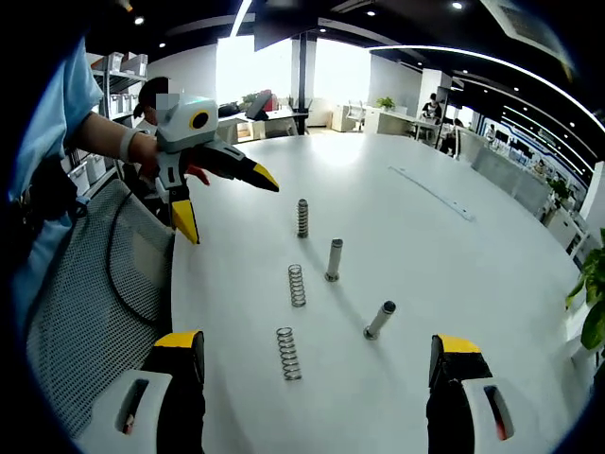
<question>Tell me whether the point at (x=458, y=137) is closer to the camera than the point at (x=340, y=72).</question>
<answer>yes</answer>
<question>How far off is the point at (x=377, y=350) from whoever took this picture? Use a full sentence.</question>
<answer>By my estimate, the point at (x=377, y=350) is 0.17 meters from the camera.</answer>
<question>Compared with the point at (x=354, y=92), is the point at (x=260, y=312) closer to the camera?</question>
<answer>yes</answer>
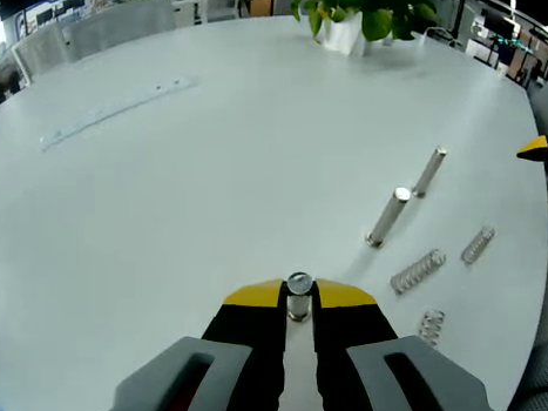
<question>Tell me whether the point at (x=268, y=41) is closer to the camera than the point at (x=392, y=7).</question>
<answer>no</answer>
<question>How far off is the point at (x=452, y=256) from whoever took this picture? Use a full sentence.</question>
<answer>By my estimate, the point at (x=452, y=256) is 0.18 meters from the camera.</answer>
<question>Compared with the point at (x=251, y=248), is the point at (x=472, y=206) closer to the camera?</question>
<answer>no</answer>
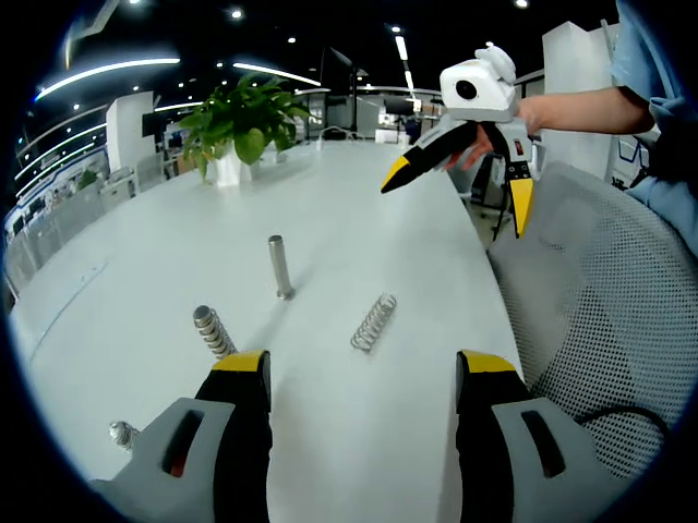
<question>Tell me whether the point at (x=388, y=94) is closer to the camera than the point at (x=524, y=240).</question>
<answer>no</answer>
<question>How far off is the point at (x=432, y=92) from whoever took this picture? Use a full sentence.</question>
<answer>By my estimate, the point at (x=432, y=92) is 4.58 meters from the camera.</answer>
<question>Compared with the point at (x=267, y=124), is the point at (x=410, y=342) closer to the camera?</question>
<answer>yes</answer>
